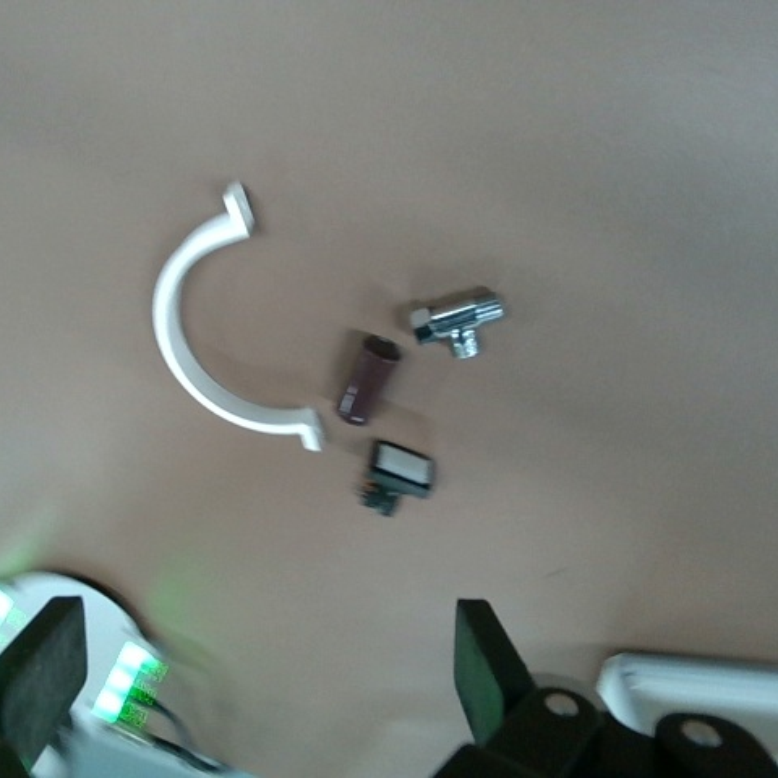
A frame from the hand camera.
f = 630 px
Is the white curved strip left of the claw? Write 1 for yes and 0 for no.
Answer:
1
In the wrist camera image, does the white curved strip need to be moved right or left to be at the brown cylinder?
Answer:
Right
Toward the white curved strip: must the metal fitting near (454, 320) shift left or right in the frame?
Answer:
Left
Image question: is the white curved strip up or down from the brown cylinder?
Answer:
Up
